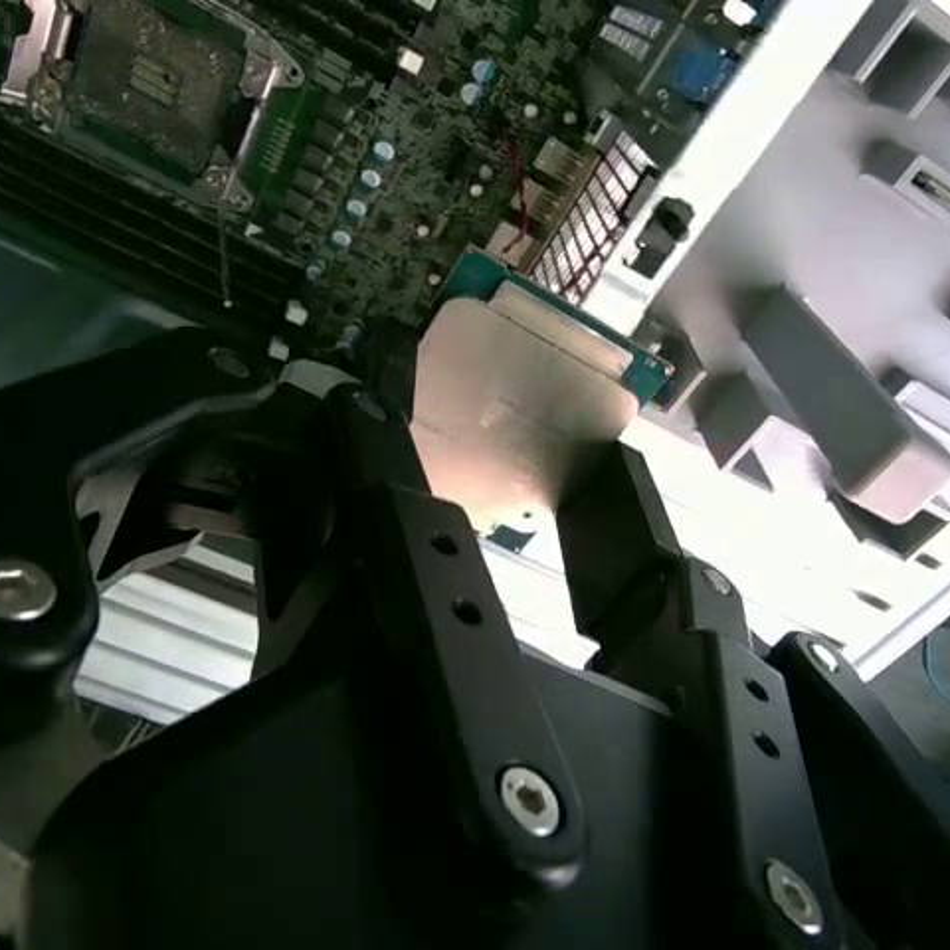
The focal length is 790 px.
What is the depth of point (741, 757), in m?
0.079
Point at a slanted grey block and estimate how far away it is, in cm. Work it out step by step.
Location: (889, 466)
Opposite edges: (811, 434), (871, 377)
Apparent span = √((871 − 811)² + (434 − 377)²) = 83 px
Physical span ≈ 2.9 cm
Distance = focal length × physical span ÷ apparent span = 790 × 2.9 ÷ 83 = 27.6 cm
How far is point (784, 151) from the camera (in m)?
0.334
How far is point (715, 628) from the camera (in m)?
0.106
